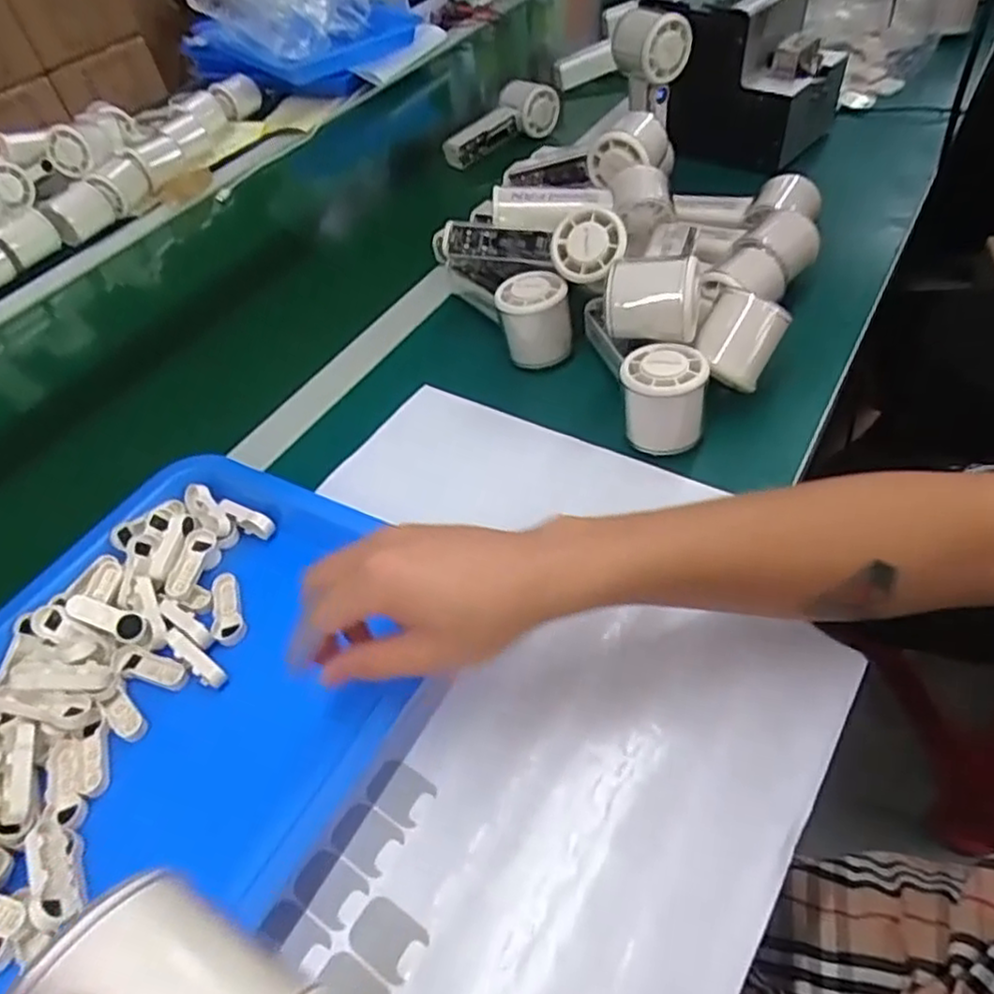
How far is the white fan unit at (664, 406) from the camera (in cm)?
47.8
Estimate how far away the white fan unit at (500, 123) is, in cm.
84.3
